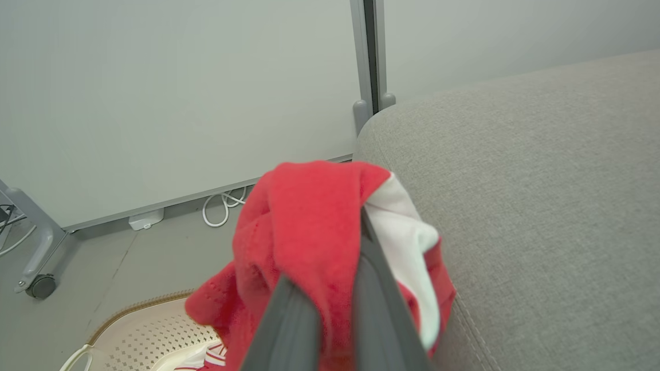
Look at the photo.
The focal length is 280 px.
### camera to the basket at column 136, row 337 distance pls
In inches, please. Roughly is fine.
19 inches

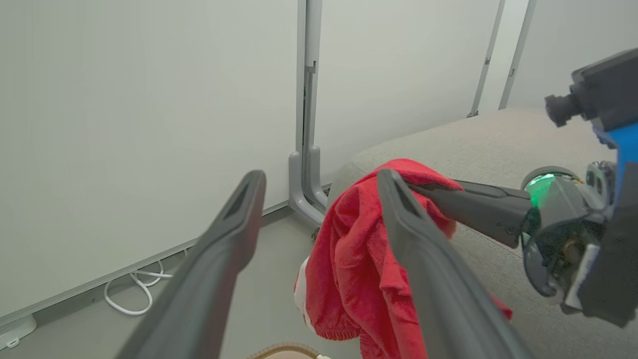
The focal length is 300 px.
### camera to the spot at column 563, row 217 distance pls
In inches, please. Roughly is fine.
5 inches

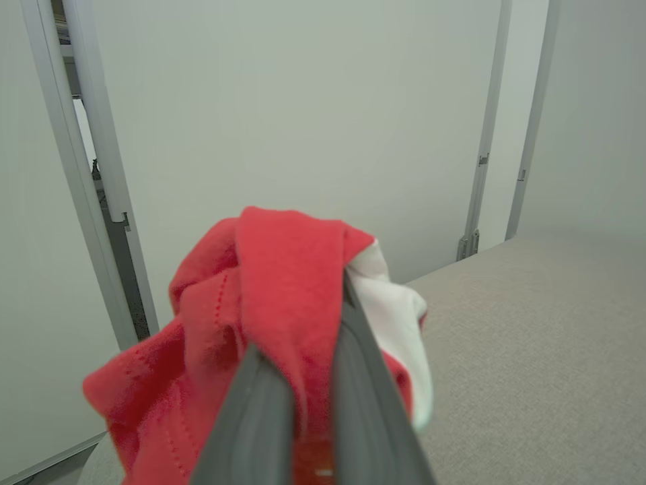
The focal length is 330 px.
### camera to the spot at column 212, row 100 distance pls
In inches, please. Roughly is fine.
22 inches

